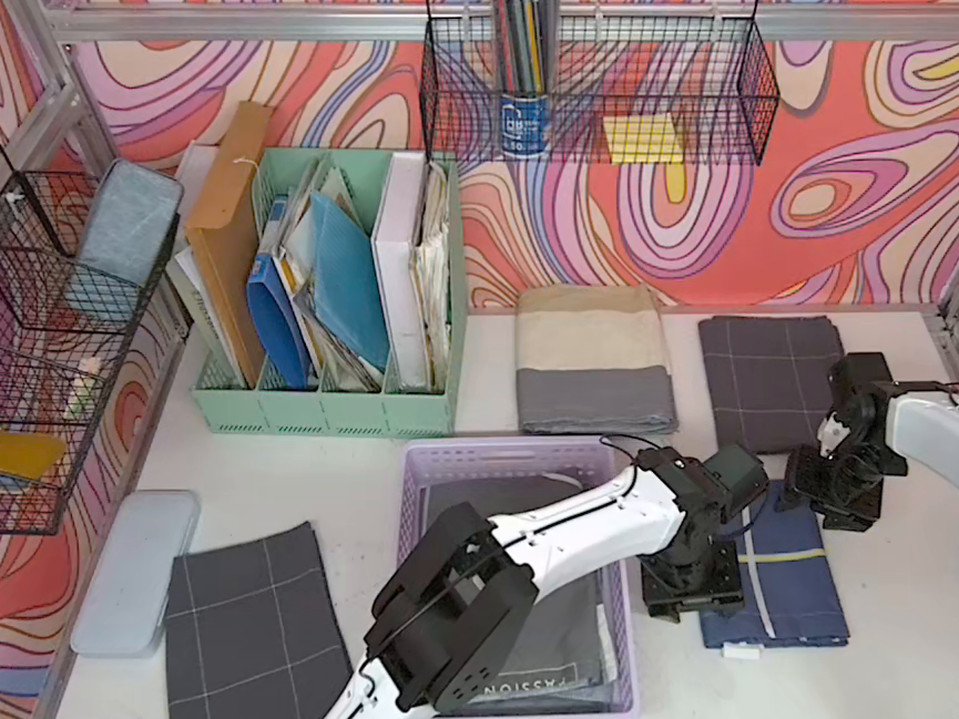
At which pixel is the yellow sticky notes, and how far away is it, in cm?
(657, 135), 92.9 cm
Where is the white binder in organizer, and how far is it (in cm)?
(398, 228), 94.9 cm
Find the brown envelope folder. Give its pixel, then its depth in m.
(227, 222), 0.845 m
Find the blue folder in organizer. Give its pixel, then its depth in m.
(271, 304), 0.970 m
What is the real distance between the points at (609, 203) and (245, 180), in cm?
48.6
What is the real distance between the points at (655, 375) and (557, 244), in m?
0.24
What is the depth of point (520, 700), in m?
0.85
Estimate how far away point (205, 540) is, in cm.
99.2
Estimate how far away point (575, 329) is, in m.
1.20
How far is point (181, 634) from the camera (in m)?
0.90
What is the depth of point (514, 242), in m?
1.18
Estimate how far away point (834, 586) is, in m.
0.94
